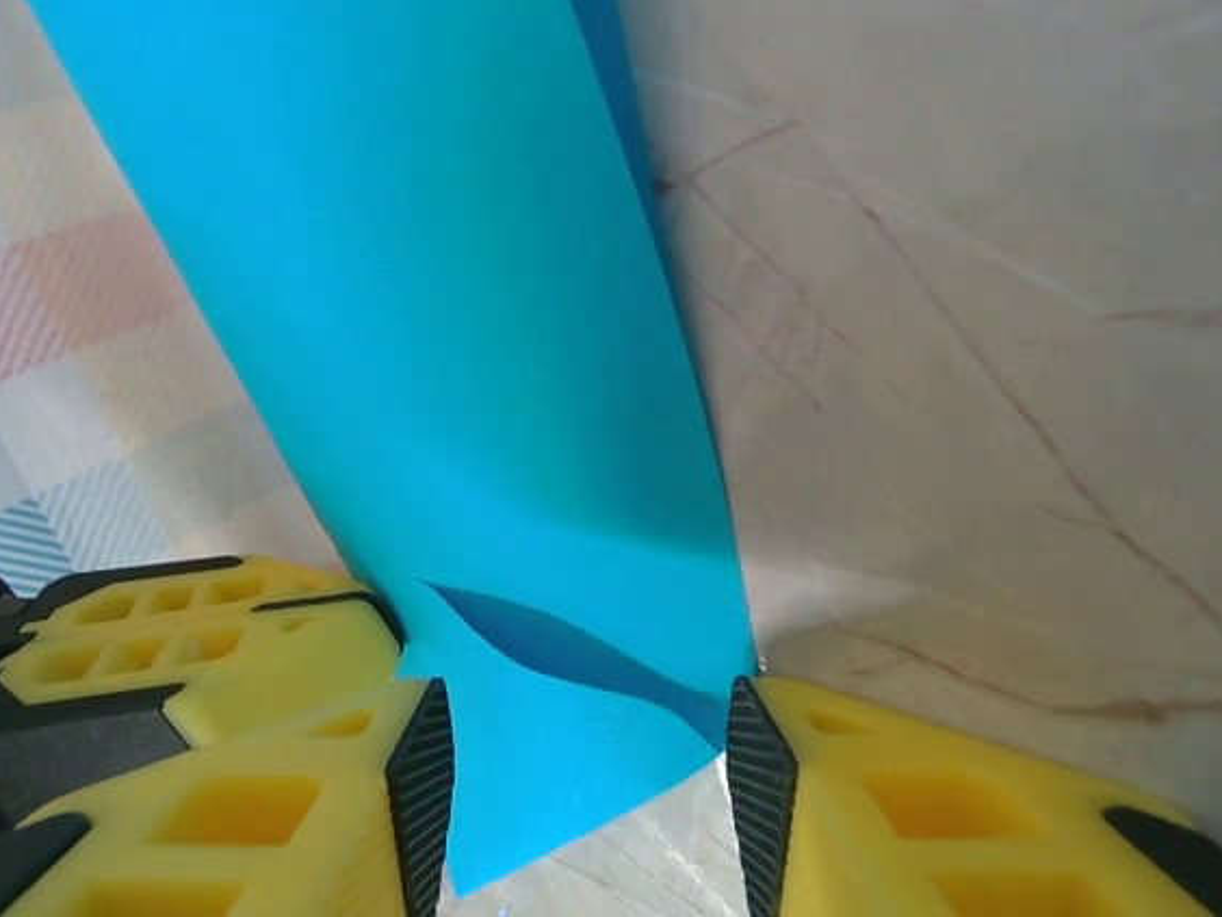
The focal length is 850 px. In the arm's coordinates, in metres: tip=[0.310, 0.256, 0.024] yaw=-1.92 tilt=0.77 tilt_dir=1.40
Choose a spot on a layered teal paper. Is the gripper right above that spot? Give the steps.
Layered teal paper: pixel (336, 76)
Where the gripper would land: (661, 653)
Error right in the image ~ -0.043 m
Error up in the image ~ 0.060 m
Image right, in the arm's axes = (cos(yaw), sin(yaw)) = (cos(-1.92), sin(-1.92)) = (-0.342, -0.940)
Image up, in the arm's axes = (-sin(yaw), cos(yaw)) = (0.940, -0.342)
Move = error right * image right + error up * image up = -0.043 * (-0.342, -0.940) + 0.060 * (0.940, -0.342) = (0.071, 0.020) m
Goal = tip + move = (0.310, 0.256) + (0.071, 0.020) = (0.381, 0.276) m
Length of the move = sqrt(0.071**2 + 0.020**2) = 0.074 m
Lined up (within 0.02 m)? 0.074 >= 0.02, so no
